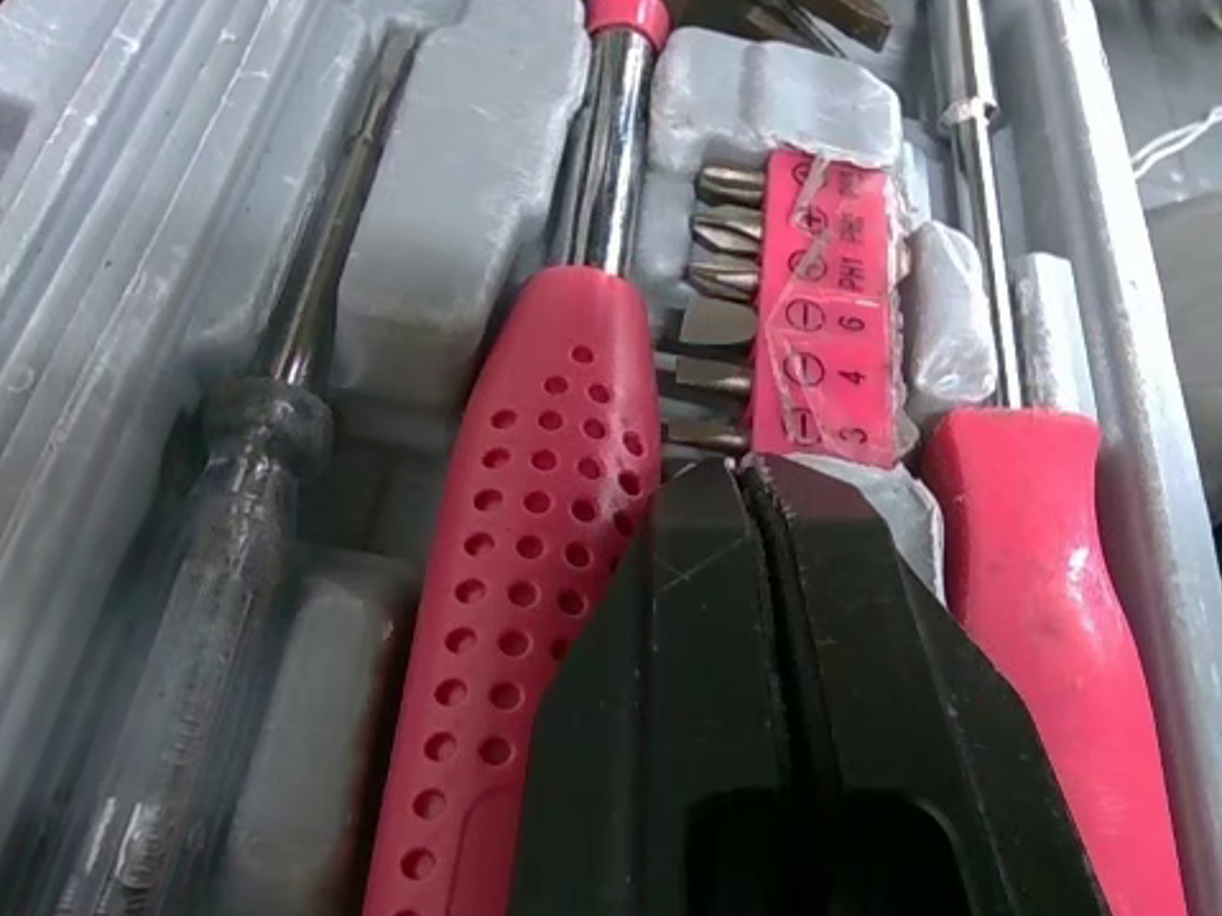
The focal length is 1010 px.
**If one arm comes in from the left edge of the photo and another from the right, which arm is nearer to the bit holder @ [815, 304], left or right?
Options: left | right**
right

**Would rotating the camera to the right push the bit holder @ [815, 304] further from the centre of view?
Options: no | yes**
no

